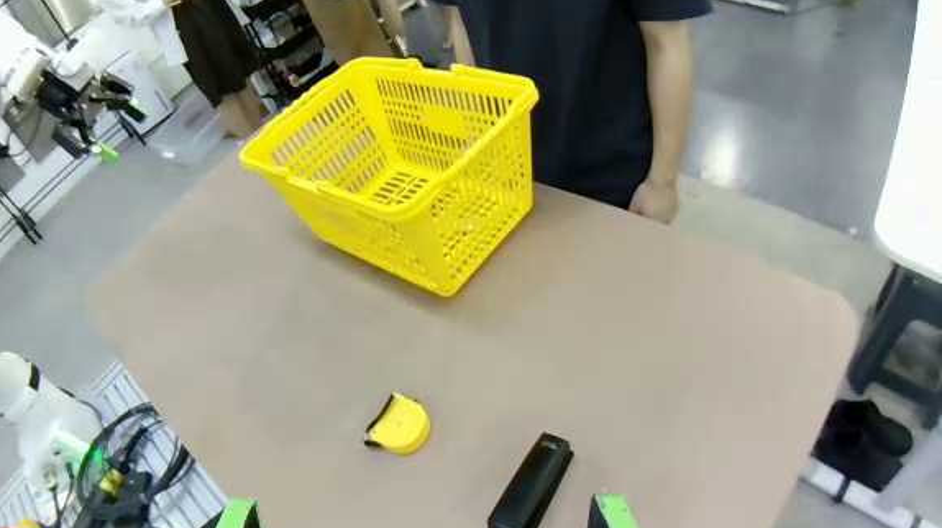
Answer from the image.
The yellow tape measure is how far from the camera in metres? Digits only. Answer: 0.624
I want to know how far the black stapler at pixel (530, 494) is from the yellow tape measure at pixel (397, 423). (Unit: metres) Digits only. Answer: 0.172
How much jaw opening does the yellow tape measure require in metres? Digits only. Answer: 0.063
